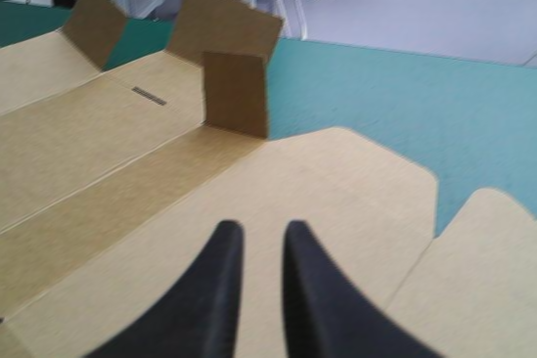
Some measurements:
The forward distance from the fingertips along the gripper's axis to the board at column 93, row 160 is 0.334 m.
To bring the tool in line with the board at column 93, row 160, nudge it left.
